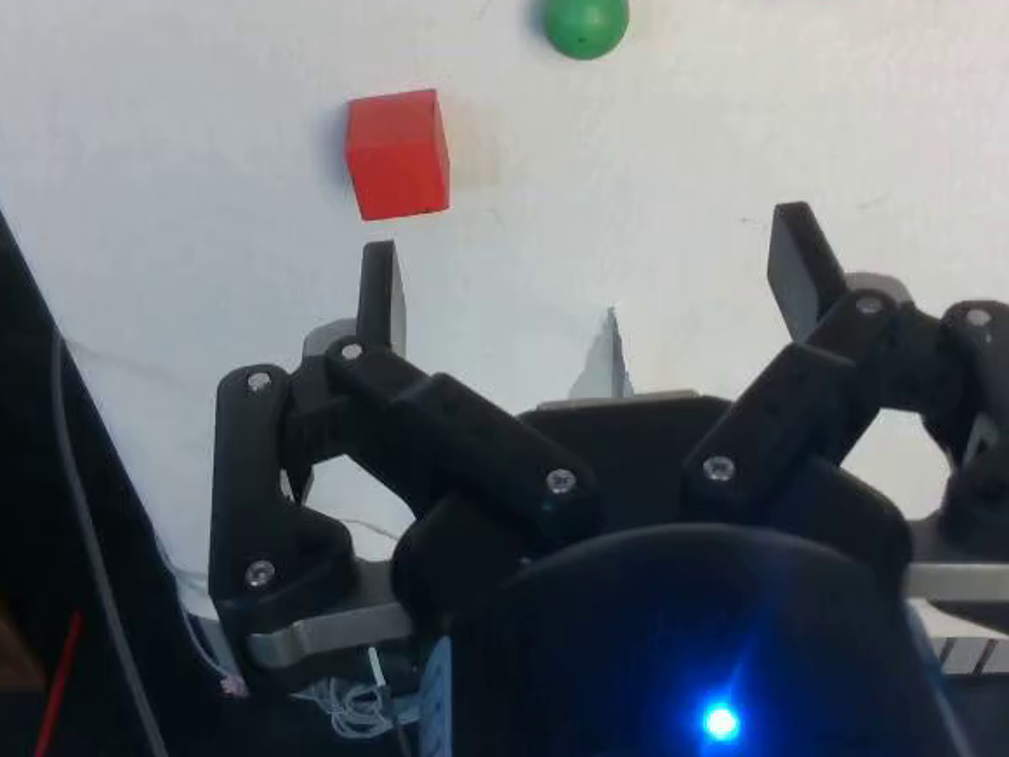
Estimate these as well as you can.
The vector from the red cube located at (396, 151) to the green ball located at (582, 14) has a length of 11.7 cm.
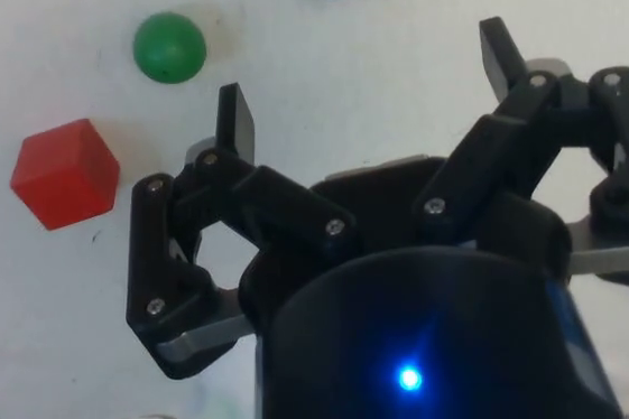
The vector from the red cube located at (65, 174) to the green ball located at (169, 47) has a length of 11.3 cm.
